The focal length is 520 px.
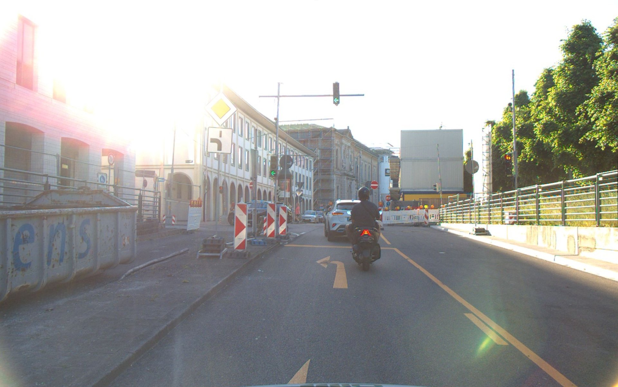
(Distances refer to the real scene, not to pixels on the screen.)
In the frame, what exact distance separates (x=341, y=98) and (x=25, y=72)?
12.8 m

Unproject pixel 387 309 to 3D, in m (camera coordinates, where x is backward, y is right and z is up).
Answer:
(-7.13, 1.00, -1.56)

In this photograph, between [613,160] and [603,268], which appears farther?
[613,160]

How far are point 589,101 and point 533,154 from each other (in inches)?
430

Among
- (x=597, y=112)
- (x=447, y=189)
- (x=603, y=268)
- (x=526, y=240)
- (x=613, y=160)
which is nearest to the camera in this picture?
(x=603, y=268)

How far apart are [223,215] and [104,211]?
31412mm

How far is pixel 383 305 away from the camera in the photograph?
7359mm

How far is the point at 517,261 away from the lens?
13.2m

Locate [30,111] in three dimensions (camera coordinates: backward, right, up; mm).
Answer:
(-20741, -11325, 2997)

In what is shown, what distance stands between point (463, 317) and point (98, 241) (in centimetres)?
575

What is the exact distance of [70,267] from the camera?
25.1 feet

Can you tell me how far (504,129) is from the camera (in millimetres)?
42527

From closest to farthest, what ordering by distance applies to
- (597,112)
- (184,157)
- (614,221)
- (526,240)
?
(614,221) → (526,240) → (597,112) → (184,157)

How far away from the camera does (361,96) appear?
69.2 feet

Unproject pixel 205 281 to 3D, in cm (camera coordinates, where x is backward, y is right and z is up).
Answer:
(-846, -176, -141)

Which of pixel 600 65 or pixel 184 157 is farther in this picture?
pixel 184 157

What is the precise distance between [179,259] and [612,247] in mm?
9778

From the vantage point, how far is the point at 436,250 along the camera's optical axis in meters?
15.8

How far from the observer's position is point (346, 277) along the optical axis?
32.9 feet

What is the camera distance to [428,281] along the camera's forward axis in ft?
31.6

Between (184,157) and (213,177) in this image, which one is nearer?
(184,157)

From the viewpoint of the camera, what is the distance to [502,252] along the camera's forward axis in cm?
1564

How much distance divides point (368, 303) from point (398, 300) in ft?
1.82
